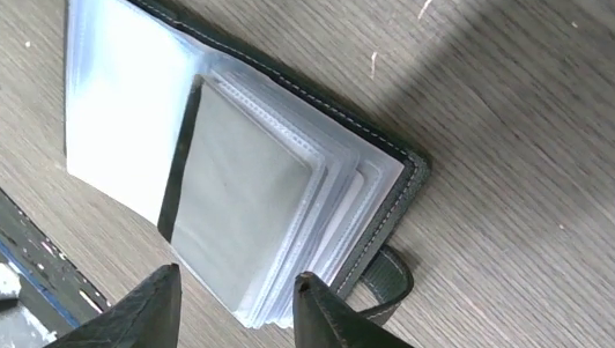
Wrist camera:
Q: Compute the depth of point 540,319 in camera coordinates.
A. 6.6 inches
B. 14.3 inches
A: A
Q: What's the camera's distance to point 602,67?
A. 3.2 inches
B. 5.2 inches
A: B
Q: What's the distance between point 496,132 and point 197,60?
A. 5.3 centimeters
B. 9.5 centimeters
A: B
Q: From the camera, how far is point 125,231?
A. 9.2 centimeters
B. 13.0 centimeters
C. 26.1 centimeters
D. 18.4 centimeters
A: C
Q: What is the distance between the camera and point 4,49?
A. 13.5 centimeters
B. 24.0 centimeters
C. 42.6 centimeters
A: B
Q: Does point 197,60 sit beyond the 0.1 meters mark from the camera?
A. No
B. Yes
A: B
